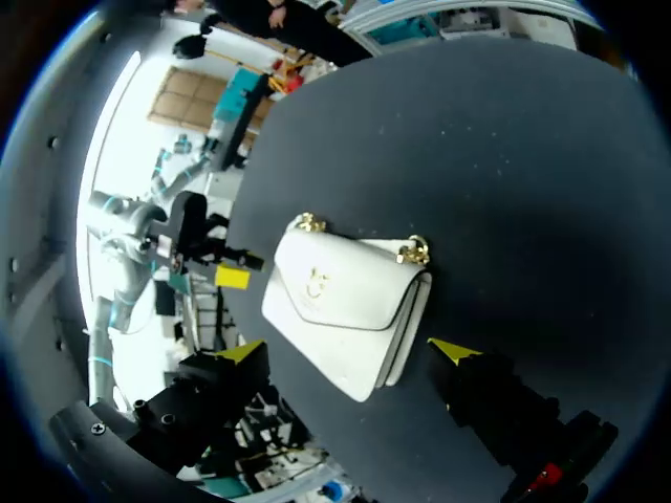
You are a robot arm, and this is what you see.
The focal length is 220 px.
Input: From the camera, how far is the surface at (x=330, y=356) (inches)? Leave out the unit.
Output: 8.2
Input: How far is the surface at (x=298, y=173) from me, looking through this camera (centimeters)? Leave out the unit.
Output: 38.9
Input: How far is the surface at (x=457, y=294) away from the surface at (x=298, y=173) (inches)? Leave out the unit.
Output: 13.5
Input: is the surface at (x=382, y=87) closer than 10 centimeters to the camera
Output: no
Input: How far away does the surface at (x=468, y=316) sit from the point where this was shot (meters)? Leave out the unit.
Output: 0.169
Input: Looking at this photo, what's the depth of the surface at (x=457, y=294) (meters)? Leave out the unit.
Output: 0.178
